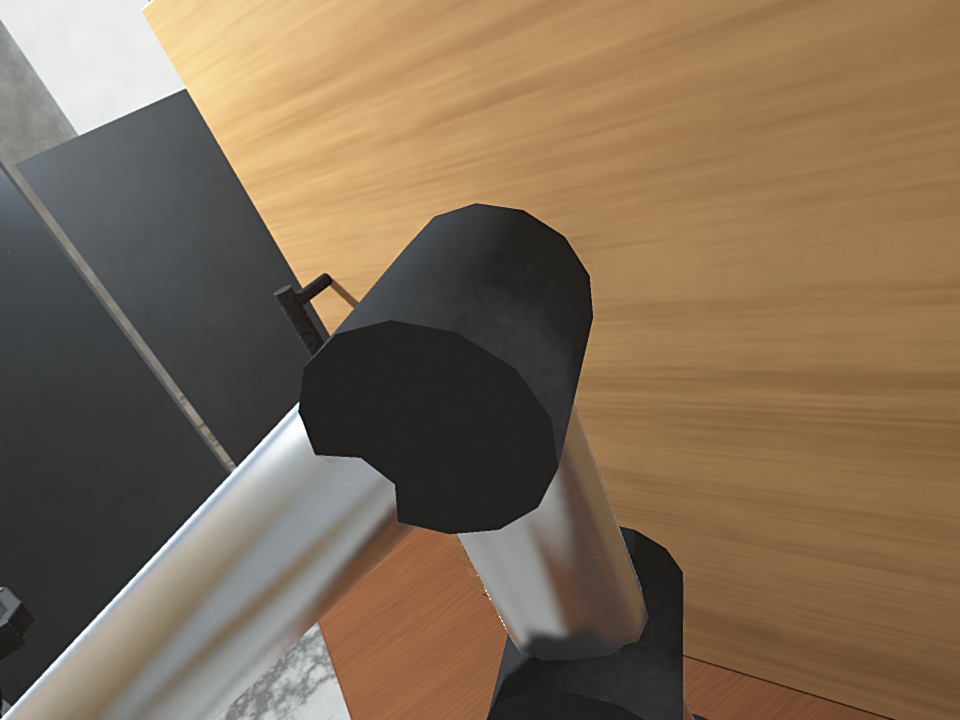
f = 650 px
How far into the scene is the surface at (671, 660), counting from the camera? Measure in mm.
246
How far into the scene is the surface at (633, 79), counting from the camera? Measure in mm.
219
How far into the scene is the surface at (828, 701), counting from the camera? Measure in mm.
364
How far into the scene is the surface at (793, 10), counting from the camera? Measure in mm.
183
